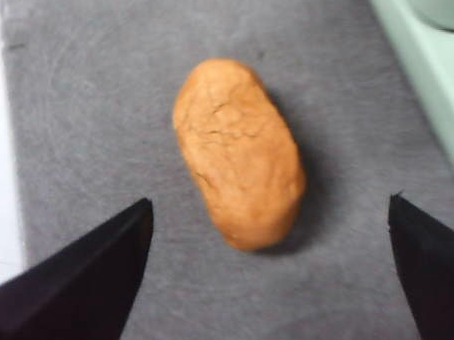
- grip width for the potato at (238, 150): 1.9 inches.
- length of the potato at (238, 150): 3.6 inches.
